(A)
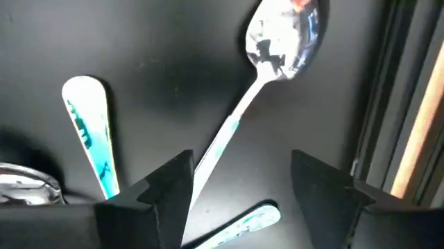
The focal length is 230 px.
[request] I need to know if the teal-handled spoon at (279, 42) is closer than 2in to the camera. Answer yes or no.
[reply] no
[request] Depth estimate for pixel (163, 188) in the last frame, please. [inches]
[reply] 2.6
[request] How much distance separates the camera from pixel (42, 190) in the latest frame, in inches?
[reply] 5.1
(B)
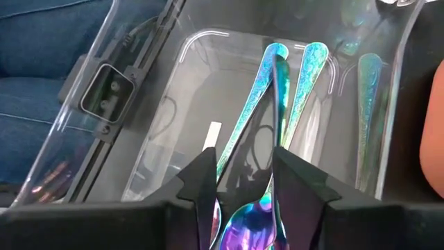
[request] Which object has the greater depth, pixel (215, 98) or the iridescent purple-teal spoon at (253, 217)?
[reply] pixel (215, 98)
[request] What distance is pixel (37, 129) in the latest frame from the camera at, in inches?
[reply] 14.3
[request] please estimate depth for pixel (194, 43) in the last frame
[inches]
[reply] 8.9
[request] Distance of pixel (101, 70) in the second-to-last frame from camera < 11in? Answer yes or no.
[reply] yes
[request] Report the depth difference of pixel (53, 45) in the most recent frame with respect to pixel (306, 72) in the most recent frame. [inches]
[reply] 7.6
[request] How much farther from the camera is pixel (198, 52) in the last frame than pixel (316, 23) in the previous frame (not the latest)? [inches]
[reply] 4.5
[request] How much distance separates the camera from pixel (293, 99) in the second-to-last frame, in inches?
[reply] 5.1
